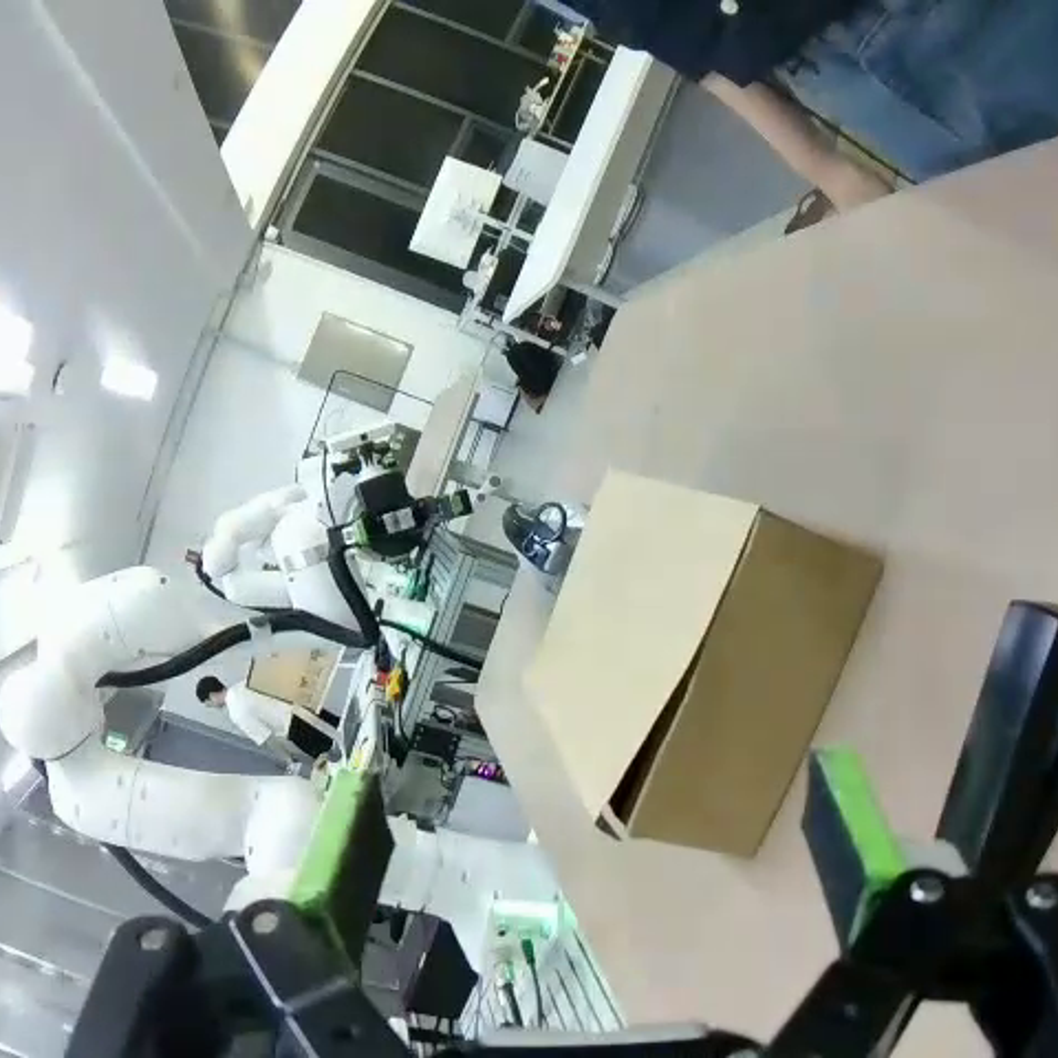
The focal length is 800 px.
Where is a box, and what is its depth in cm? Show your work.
Location: (682, 673)
Opposite edges: (618, 836), (751, 502)
Size in the image = √((751 - 618)² + (836 - 502)²) = 360 px
Real size ≈ 18.8 cm
Distance from the camera = focal length × real size / size in the image = 800 × 18.8 / 360 = 41.8 cm
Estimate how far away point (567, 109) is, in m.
4.90
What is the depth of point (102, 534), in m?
4.43
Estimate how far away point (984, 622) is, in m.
0.32
